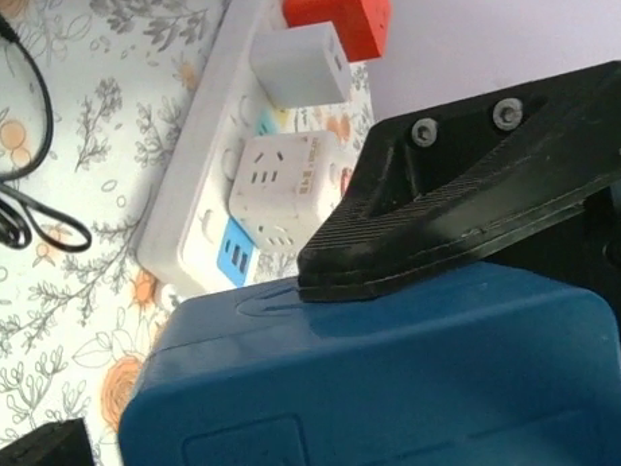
Comparing pixel [204, 217] with pixel [416, 313], the nearer to the camera is pixel [416, 313].
From the viewpoint of this photo, pixel [367, 323] is 7 centimeters away.
Along the camera's viewing axis, pixel [561, 55] is 66 centimeters out.
Taking pixel [170, 345] as the reference, pixel [461, 3] is farther away by 60 centimeters.
The camera sees pixel [310, 318] at a depth of 8 centimeters.
In the real scene, pixel [204, 217] and pixel [170, 345] are separated by 24 centimeters, point to point.
